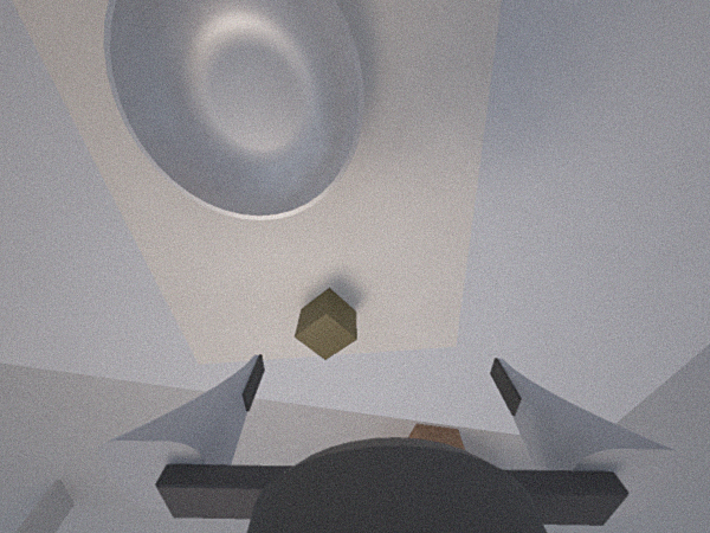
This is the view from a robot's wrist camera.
Estimate, in the real 3D scene, the distance from the block located at (x=327, y=325) to the bowl located at (x=237, y=89). Use cm. Round it.
Going straight from the block located at (x=327, y=325) to the bowl located at (x=237, y=89) covers 18 centimetres.
Depth difference? pixel (x=650, y=323) vs. the block located at (x=327, y=325). Use cm. Round it.
The difference in camera distance, pixel (x=650, y=323) minus the block located at (x=327, y=325), is 6 centimetres.
Q: distance between pixel (x=650, y=323) and pixel (x=227, y=27) in cm? Round it.
Pixel (x=227, y=27) lies at a distance from pixel (x=650, y=323) of about 45 centimetres.
how much further back is pixel (x=670, y=223) compared to pixel (x=227, y=27)
Use cm. Round it.
From the camera, pixel (x=670, y=223) is more distant than pixel (x=227, y=27) by 7 centimetres.
Who is nearer to the camera, the bowl located at (x=237, y=89) or pixel (x=52, y=345)?
The nearer to the camera, of the bowl located at (x=237, y=89) and pixel (x=52, y=345), is the bowl located at (x=237, y=89).
